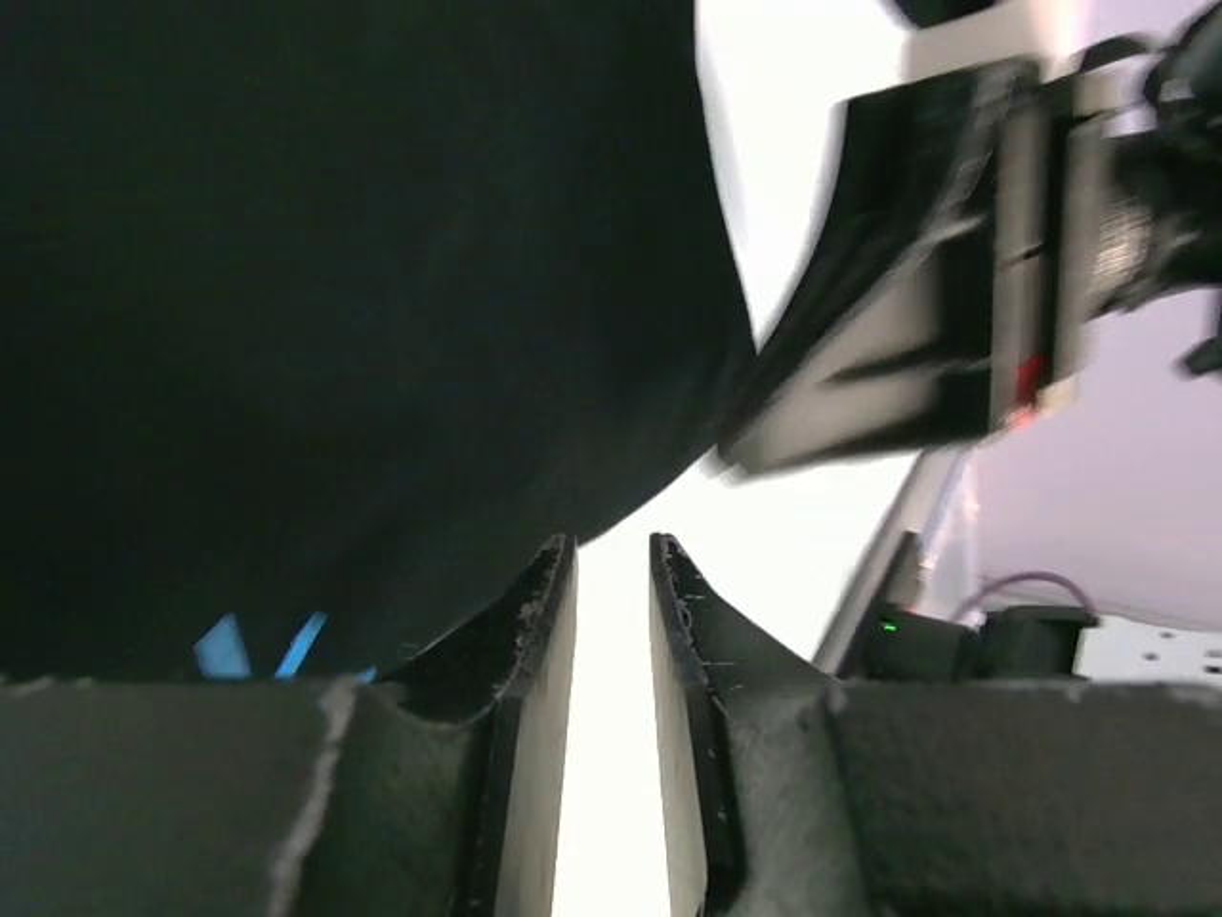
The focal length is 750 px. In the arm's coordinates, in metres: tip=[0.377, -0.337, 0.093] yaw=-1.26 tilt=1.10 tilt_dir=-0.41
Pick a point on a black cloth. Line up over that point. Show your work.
Black cloth: pixel (375, 310)
Going straight down, the gripper lands at: (391, 510)
Offset right in the picture ~ -0.003 m
Offset up in the picture ~ 0.052 m
Picture right, in the arm's axes = (cos(yaw), sin(yaw)) = (cos(-1.26), sin(-1.26)) = (0.306, -0.952)
Picture up, in the arm's axes = (-sin(yaw), cos(yaw)) = (0.952, 0.306)
Move = offset right * picture right + offset up * picture up = -0.003 * (0.306, -0.952) + 0.052 * (0.952, 0.306) = (0.049, 0.019) m
Target = tip + move = (0.377, -0.337) + (0.049, 0.019) = (0.426, -0.318) m
Distance to move = sqrt(0.049**2 + 0.019**2) = 0.053 m
Already lined up (within 0.02 m)? 0.053 >= 0.02, so no
